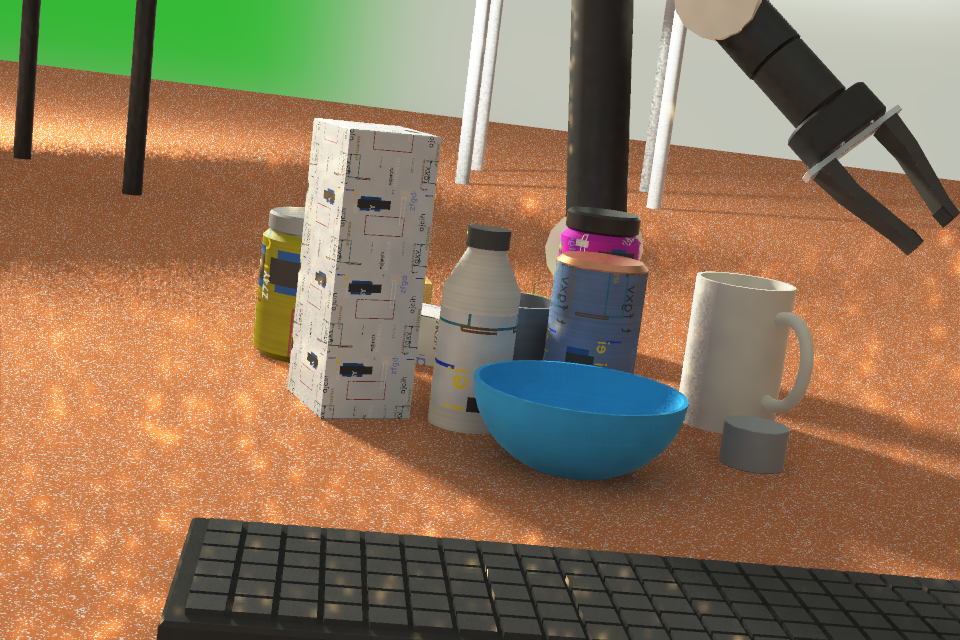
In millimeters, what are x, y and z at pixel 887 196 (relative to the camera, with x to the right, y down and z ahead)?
(1156, -350, 4002)

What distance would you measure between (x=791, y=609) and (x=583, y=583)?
98 millimetres

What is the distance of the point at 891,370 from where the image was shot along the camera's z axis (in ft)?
4.534

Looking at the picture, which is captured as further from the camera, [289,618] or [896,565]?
[896,565]

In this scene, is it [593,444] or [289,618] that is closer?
[289,618]

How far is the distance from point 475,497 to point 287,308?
322mm

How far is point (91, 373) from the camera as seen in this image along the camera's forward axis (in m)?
0.998

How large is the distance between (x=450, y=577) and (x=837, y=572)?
0.210 metres

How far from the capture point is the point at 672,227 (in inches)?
96.68

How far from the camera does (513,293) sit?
957 millimetres

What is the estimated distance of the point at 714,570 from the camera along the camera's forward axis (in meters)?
0.702

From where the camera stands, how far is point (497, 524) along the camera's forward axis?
783 millimetres

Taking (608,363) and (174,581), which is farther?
(608,363)

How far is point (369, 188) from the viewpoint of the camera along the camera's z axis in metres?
0.931

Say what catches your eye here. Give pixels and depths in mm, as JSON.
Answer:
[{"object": "bowl", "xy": [574, 431], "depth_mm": 842}, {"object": "mug", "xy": [741, 349], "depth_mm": 1036}]

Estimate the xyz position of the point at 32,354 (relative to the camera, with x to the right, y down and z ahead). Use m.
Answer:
(-0.327, 0.025, 1.031)

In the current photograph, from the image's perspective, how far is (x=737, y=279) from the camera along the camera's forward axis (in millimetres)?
1098

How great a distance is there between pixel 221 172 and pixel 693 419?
1546 mm
